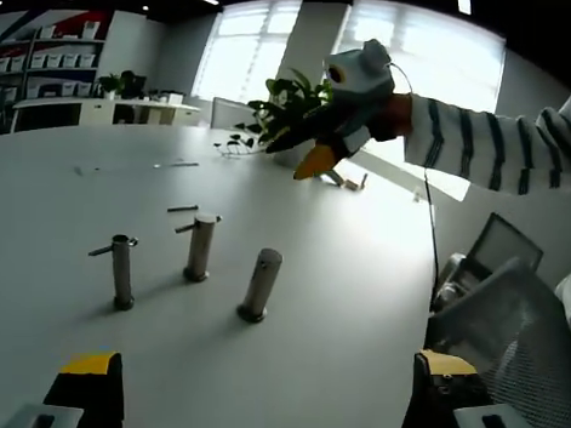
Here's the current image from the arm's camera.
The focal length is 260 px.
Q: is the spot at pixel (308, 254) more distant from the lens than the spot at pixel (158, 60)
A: no
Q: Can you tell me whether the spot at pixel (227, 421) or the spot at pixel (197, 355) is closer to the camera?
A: the spot at pixel (227, 421)
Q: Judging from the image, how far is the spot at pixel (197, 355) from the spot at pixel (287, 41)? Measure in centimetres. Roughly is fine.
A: about 336 cm
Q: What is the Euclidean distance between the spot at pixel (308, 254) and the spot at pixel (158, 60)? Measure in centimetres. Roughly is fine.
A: about 586 cm
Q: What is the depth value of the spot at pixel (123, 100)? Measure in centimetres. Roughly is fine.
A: about 249 cm
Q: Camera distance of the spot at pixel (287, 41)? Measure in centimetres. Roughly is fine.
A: about 266 cm
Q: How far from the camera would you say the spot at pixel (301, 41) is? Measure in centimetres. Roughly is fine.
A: about 257 cm
